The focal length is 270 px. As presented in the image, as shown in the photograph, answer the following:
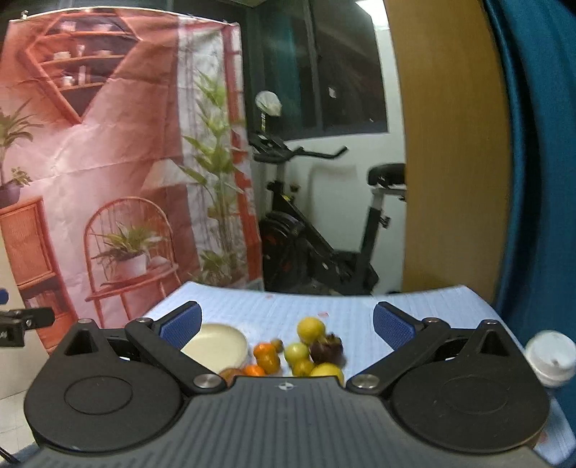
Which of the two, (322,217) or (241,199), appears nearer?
(241,199)

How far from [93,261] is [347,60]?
169.0cm

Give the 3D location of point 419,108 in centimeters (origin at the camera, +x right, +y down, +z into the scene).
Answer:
(36.8, -35.8, 60.4)

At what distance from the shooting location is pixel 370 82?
1294 mm

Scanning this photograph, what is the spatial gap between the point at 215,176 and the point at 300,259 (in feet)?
2.055

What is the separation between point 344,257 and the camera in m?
1.291

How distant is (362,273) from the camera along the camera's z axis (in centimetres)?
123.6

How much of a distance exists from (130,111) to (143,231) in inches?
19.64

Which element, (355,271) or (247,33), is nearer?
(355,271)

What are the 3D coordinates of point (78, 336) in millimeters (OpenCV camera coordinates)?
(-70, 32, 67)

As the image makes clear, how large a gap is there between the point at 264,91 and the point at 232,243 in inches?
44.36

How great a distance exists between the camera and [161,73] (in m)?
0.910

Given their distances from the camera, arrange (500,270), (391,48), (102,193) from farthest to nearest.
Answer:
(391,48), (102,193), (500,270)

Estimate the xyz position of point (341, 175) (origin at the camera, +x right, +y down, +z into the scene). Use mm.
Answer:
(322, -365, 1469)

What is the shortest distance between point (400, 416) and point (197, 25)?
58.65 inches

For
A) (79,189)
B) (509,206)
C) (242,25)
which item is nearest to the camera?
(509,206)

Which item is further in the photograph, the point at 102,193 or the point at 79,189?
the point at 102,193

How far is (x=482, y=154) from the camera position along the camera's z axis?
0.530 meters

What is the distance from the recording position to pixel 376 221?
1.119 m

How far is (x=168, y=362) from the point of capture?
0.062 m

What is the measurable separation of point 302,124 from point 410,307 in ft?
4.906

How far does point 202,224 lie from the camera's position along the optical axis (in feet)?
3.989

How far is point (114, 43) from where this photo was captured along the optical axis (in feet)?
2.304
